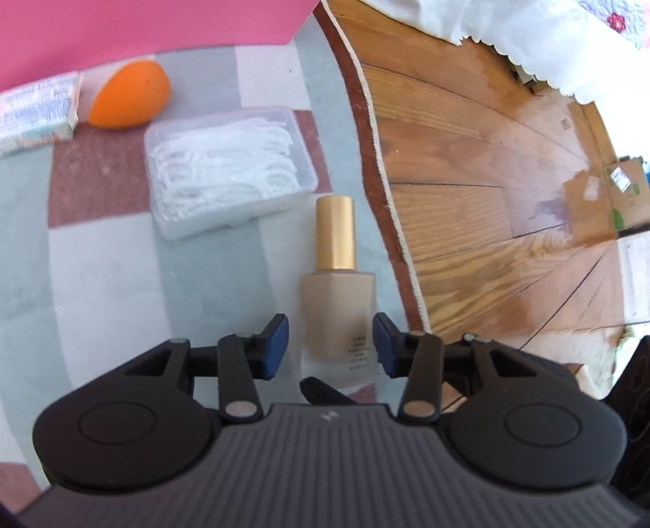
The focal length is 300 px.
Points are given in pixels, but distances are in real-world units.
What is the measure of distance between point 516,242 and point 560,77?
0.43m

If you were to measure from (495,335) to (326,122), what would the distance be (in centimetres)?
27.3

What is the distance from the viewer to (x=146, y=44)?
0.14 meters

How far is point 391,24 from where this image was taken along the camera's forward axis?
0.31 metres

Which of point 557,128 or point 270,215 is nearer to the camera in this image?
point 270,215

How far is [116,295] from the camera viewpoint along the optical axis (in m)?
0.13

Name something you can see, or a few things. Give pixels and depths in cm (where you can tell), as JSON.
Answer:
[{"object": "printed tissue packet", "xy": [39, 109]}, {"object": "cardboard box", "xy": [626, 190]}, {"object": "beige foundation bottle", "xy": [336, 308], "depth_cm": 14.4}, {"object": "orange sponge", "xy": [130, 95], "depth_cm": 12.4}]

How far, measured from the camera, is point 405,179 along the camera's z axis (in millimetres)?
254

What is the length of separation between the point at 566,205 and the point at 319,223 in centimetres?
64.9

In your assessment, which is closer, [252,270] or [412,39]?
[252,270]

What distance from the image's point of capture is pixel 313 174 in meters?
0.17

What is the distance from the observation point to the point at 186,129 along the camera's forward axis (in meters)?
0.14

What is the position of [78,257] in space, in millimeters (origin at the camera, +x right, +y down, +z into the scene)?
(-136, 2, 124)

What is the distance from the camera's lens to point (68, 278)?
119mm

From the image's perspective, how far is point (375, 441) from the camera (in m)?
0.05

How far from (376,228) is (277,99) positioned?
12.2 centimetres

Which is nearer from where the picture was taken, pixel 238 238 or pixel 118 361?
pixel 118 361

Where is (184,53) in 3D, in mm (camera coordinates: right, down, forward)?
(-107, -149, 171)
